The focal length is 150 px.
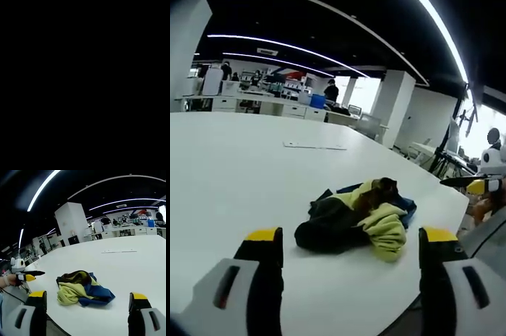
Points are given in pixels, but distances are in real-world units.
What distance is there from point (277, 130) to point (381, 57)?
4.318 meters

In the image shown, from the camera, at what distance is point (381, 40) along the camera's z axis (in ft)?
7.595

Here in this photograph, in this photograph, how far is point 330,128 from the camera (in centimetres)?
108.3

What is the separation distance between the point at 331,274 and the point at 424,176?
698 millimetres

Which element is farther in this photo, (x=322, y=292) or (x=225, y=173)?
(x=225, y=173)

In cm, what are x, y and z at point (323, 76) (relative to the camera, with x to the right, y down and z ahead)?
(-68.8, -392.4, 575.0)

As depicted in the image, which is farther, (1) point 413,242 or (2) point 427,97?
(2) point 427,97

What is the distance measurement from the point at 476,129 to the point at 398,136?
8.894 feet

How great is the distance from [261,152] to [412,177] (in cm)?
60.9

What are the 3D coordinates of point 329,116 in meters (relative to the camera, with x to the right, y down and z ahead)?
(-0.156, -0.951, 2.727)

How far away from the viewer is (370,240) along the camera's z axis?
24.8 centimetres

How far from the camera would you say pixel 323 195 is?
1.050ft

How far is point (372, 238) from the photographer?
224 mm

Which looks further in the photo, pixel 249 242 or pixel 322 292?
pixel 322 292

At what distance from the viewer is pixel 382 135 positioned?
3.955 meters

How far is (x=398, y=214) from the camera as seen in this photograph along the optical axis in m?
0.280

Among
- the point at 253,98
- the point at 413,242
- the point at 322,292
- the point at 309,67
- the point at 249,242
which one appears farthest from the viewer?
the point at 309,67

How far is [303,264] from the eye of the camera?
0.577ft

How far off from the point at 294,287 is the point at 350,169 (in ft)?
1.370

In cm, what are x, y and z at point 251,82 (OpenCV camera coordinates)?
(-288.5, -275.2, 379.4)

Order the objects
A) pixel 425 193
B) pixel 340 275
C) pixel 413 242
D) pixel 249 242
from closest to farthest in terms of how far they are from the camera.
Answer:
pixel 249 242
pixel 340 275
pixel 413 242
pixel 425 193

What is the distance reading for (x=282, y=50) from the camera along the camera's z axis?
3.807m

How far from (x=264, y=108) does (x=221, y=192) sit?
430.3 cm
